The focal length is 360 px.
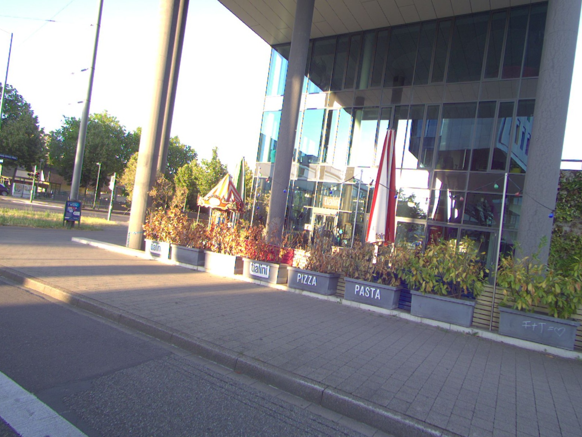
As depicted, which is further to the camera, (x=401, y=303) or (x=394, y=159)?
(x=394, y=159)

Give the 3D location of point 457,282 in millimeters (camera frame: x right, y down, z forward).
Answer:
(2816, 1030, 5880)

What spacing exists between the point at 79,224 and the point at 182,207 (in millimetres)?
8361

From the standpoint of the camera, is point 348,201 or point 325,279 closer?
point 325,279

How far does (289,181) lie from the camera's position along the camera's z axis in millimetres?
12036

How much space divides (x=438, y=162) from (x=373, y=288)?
990cm

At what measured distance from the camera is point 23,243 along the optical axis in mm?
10506

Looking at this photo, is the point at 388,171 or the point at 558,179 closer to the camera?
the point at 558,179

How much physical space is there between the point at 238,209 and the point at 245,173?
174 inches

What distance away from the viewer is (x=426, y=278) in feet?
19.8

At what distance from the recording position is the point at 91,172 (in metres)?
59.1

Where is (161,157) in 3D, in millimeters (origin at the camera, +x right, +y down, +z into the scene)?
(-4875, -2218, 13947)

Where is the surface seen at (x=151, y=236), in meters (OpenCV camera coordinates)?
(-3.88, 0.49, 10.26)

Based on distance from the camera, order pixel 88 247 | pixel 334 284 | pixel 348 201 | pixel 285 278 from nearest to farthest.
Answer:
pixel 334 284 < pixel 285 278 < pixel 88 247 < pixel 348 201

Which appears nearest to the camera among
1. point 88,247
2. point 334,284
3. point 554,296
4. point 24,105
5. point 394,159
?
point 554,296

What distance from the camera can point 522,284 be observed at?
522cm

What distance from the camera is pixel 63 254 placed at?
9222 millimetres

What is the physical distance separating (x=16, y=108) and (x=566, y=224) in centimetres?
6939

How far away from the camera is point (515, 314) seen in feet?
17.3

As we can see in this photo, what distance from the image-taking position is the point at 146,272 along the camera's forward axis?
8.09 metres

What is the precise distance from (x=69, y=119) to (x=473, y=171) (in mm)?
74233

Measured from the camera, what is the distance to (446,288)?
19.5 ft

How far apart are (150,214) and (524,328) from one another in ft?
35.2
